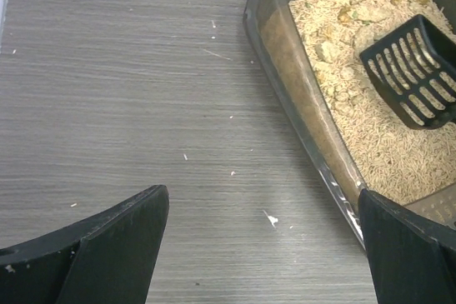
How far must the arm move sideways so the gripper is aligned with the black slotted scoop at pixel (x=421, y=73)?
Answer:
Right: 18 cm
Give the along-axis distance from the fingertip plane to the black slotted scoop at pixel (x=421, y=73).
Answer:
Approx. 22 cm
